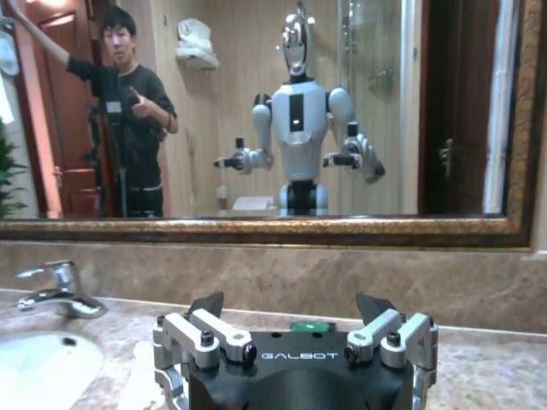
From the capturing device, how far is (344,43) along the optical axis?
267.8 cm

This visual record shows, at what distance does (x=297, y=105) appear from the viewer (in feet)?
4.559

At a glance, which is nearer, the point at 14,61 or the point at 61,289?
the point at 61,289

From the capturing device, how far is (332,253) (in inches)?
24.20

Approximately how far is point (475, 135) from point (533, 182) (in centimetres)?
84.0

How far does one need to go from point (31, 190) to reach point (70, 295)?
1.300 m

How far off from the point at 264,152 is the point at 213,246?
1024mm

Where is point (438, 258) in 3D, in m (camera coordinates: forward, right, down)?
(0.562, 0.330, 0.071)

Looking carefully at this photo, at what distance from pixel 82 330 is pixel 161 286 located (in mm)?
195

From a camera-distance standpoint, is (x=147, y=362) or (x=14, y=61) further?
(x=14, y=61)

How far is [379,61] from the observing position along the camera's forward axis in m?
2.614

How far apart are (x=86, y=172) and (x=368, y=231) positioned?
7.867 feet

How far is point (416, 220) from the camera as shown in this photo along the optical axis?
549mm

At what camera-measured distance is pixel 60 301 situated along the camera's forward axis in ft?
2.209

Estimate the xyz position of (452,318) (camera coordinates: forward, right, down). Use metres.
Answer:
(0.571, 0.366, 0.165)

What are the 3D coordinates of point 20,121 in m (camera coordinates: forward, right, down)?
(1.563, -1.446, -0.383)

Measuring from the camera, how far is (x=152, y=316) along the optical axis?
702mm

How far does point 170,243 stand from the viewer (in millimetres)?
719

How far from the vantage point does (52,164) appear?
2250 millimetres

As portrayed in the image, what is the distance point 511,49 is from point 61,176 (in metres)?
2.820

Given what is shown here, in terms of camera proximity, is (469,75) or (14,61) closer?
(469,75)

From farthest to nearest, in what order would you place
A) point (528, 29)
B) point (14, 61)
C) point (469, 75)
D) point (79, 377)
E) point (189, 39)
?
point (189, 39), point (14, 61), point (469, 75), point (79, 377), point (528, 29)

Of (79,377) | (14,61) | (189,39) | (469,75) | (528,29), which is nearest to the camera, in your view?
(528,29)
